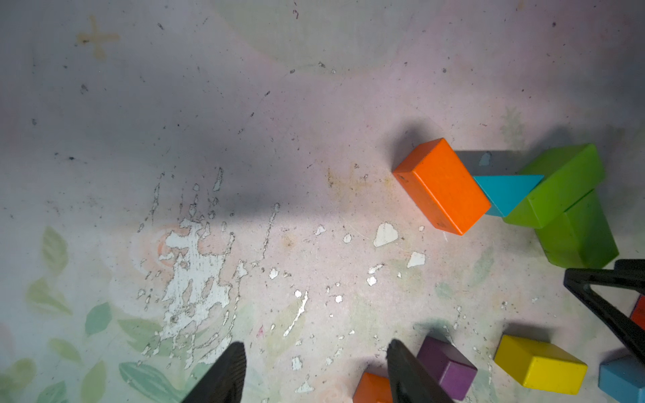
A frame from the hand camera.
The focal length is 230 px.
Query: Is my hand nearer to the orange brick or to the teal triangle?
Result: The orange brick
